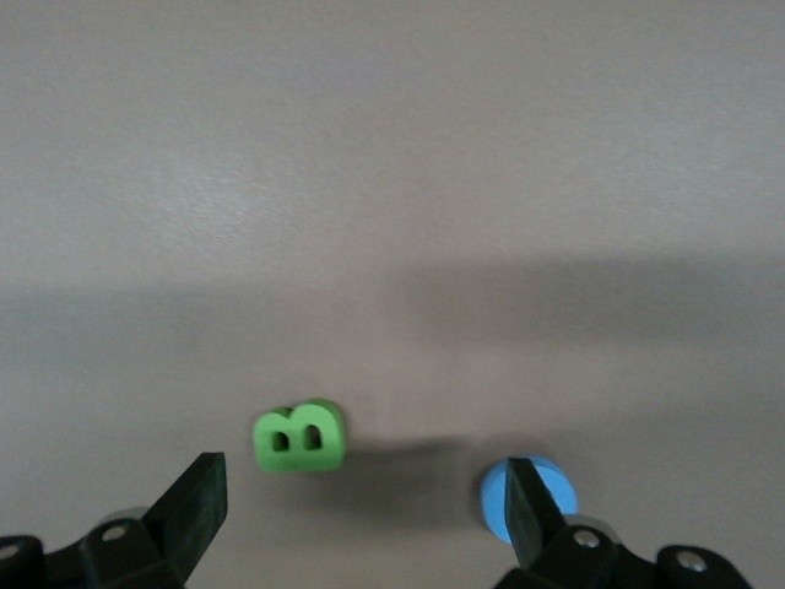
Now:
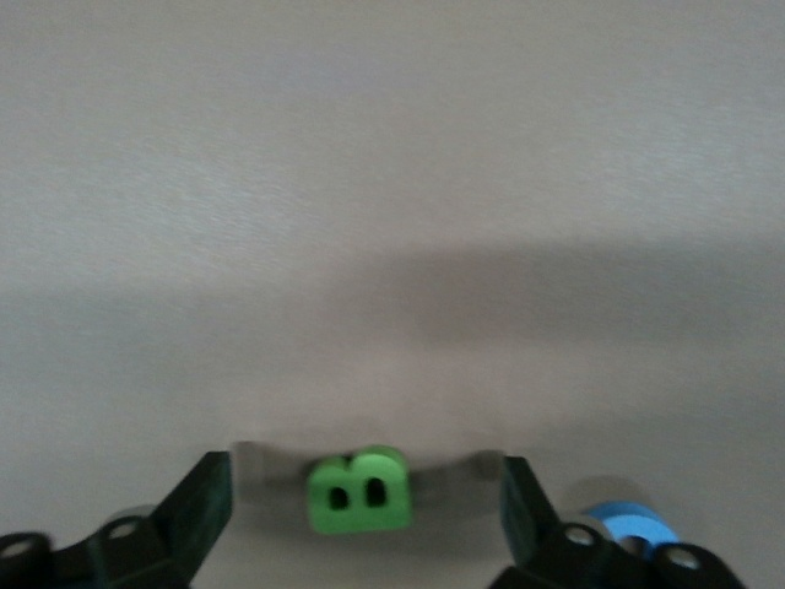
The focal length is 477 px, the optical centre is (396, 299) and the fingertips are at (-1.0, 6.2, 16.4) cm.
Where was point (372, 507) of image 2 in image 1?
[308, 450]
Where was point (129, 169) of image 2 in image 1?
[126, 165]
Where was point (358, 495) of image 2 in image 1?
[297, 439]
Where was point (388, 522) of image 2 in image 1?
[322, 463]
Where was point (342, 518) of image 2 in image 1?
[283, 459]
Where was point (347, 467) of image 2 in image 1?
[289, 414]
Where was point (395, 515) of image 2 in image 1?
[328, 457]
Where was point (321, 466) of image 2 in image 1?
[267, 414]
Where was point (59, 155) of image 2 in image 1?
[53, 143]
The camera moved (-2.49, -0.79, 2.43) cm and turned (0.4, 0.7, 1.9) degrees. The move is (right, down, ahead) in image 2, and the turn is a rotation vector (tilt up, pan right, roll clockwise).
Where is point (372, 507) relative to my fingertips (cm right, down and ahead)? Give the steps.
Match in image 1: (308, 450)
Lens distortion: small
With the camera's turn undone = (308, 450) rotated by (-0.4, -0.7, -1.9) degrees = (307, 457)
Parallax in x = 307 - 372 = -65 px
Pixels from centre = 307 - 396 = -89 px
Depth = (focal length · move right - pixels from centre · move ahead) / parallax = (477 · (-2.49) - (-89) · 2.43) / (-65) = (-1187.73 - (-216.27)) / (-65) = -971.46 / (-65) = 14.9 cm
Right of the camera = (x - centre x) · depth / focal length = (372 - 396) · 14.9 / 477 = -0.7 cm
Down from the camera = (y - centre y) · depth / focal length = (507 - 299) · 14.9 / 477 = 6.5 cm
Offset = (right, down, depth) - fingertips = (-0.7, 6.5, 14.9) - (-1.0, 6.2, 16.4) = (0.3, 0.3, -1.5) cm
Between the fingers? yes
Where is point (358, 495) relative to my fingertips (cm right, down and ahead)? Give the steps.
Match in image 1: (297, 439)
Lens distortion: small
With the camera's turn undone = (297, 439) rotated by (-0.4, -0.7, -1.9) degrees = (295, 446)
Parallax in x = 295 - 358 = -63 px
Pixels from centre = 295 - 396 = -101 px
Depth = (focal length · move right - pixels from centre · move ahead) / parallax = (477 · (-2.49) - (-101) · 2.43) / (-63) = (-1187.73 - (-245.43)) / (-63) = -942.3 / (-63) = 15.0 cm
Right of the camera = (x - centre x) · depth / focal length = (358 - 396) · 15.0 / 477 = -1.2 cm
Down from the camera = (y - centre y) · depth / focal length = (495 - 299) · 15.0 / 477 = 6.2 cm
Offset = (right, down, depth) - fingertips = (-1.2, 6.2, 15.0) - (-1.0, 6.2, 16.4) = (-0.2, 0.0, -1.4) cm
Between the fingers? yes
